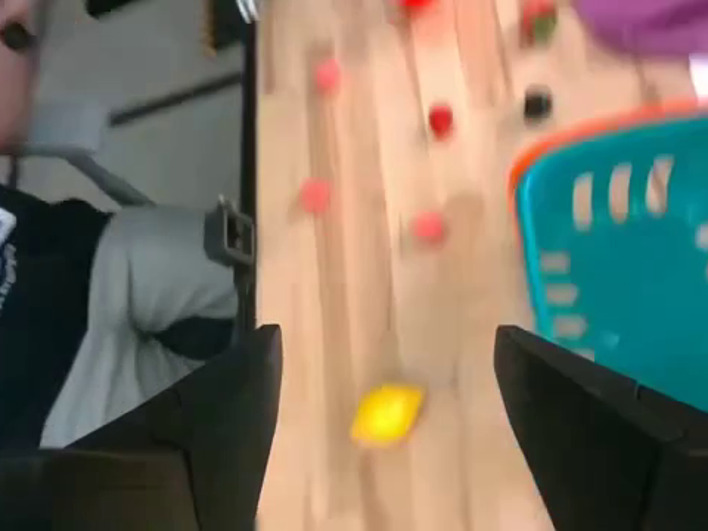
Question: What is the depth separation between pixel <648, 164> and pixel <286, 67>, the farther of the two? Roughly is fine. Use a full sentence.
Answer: Relative to pixel <648, 164>, pixel <286, 67> is further back by 8 inches.

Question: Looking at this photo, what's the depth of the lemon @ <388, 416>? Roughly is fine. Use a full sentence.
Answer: The camera sees the lemon @ <388, 416> at a depth of 15 inches.

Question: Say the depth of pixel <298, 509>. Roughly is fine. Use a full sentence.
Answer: The picture puts pixel <298, 509> at a depth of 16 inches.

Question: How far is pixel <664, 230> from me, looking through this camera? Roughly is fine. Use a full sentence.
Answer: From the viewpoint of this photo, pixel <664, 230> is 14 inches away.

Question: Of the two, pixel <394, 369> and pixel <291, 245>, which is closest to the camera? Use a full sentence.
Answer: Of pixel <394, 369> and pixel <291, 245>, the lower depth value goes to pixel <394, 369>.

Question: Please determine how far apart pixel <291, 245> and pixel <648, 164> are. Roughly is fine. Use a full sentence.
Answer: The 3D distance between pixel <291, 245> and pixel <648, 164> comes to 12 inches.

